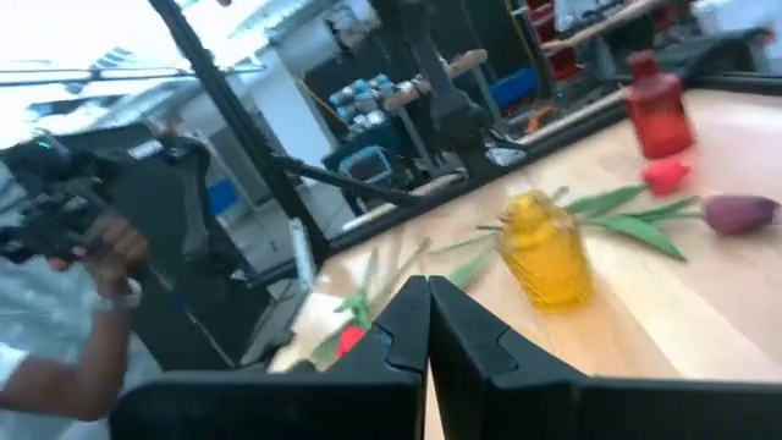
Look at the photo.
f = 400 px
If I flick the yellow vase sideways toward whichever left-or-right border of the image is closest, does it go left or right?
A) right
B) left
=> A)
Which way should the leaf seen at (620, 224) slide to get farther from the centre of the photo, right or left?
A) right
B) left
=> A)
